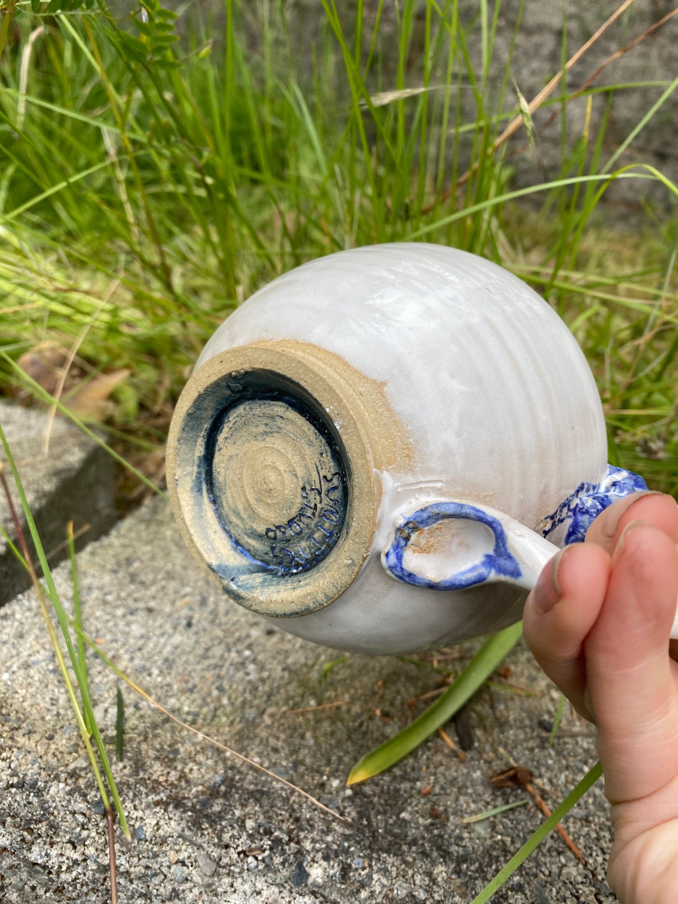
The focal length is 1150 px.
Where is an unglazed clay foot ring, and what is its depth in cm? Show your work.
Position in the image: (276, 474)
Opposite edges: (257, 344), (292, 615)
Size in the image = sqrt((292 - 257)^2 + (615 - 344)^2) = 273 px
True size ≈ 6.1 cm
Distance from the camera = focal length * true size / size in the image = 1150 * 6.1 / 273 = 25.7 cm
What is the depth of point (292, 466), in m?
0.253
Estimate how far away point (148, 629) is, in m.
0.334
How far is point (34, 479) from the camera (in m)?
0.362
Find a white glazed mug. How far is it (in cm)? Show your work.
Position in the image: (388, 449)
Opposite edges: (171, 496), (598, 398)
Size in the image = sqrt((598 - 171)^2 + (496 - 398)^2) = 438 px
True size ≈ 9.4 cm
Distance from the camera = focal length * true size / size in the image = 1150 * 9.4 / 438 = 24.7 cm
